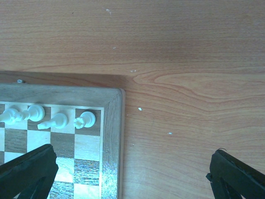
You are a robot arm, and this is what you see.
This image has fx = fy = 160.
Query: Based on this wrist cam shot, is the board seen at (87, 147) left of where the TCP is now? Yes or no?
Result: Yes.
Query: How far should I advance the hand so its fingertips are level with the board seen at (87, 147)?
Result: 2.9 inches.
